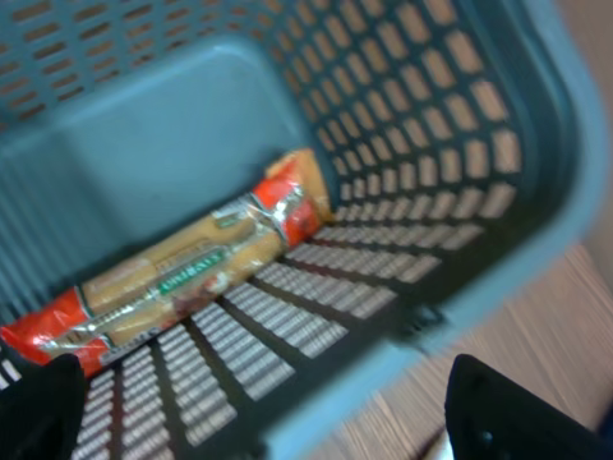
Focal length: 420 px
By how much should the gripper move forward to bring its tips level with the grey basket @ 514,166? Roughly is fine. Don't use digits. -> one hundred eighty-seven millimetres
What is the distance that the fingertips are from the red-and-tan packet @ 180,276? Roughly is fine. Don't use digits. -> two hundred eighty-one millimetres
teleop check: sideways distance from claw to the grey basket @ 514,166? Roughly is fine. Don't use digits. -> right by one hundred sixty-four millimetres
